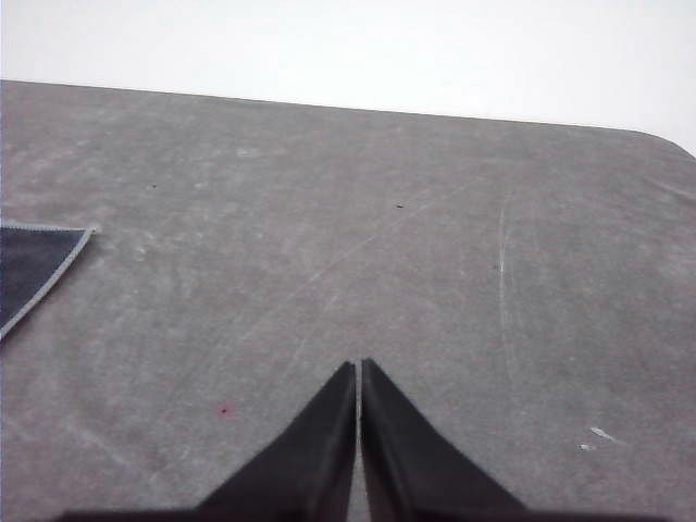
Could you estimate how far the cloth located at <33, 266> is from the camera? Use a full sentence.

The cloth located at <33, 266> lies at roughly 34 cm from the camera.

Could you estimate how far pixel <407, 100> is from the camera? Use a full sentence.

Pixel <407, 100> lies at roughly 69 cm from the camera.

Could you estimate how far pixel <268, 450> is from the camera? Use a full sentence.

Pixel <268, 450> lies at roughly 8 cm from the camera.

Could you estimate how far pixel <418, 212> is from the camera? Use a full sentence.

Pixel <418, 212> lies at roughly 45 cm from the camera.

Could you estimate how far pixel <190, 405> is from the camera? Use a full sentence.

Pixel <190, 405> lies at roughly 25 cm from the camera.

Could you estimate how far pixel <232, 212> is from the camera? Use a full sentence.

Pixel <232, 212> lies at roughly 42 cm from the camera.

Relative to the camera, is pixel <58, 357> farther off than pixel <173, 24>?

No.

